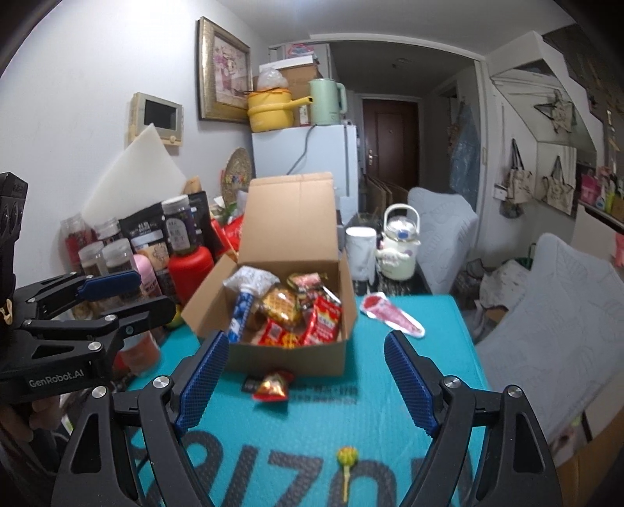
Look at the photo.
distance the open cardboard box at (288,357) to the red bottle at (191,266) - 262 mm
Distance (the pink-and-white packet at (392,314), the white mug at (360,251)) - 191 mm
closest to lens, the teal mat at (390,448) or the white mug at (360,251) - the teal mat
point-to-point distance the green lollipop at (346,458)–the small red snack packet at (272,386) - 147 mm
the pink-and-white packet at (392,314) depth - 464 mm
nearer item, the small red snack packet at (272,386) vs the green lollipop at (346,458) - the green lollipop
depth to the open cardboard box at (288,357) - 330 mm
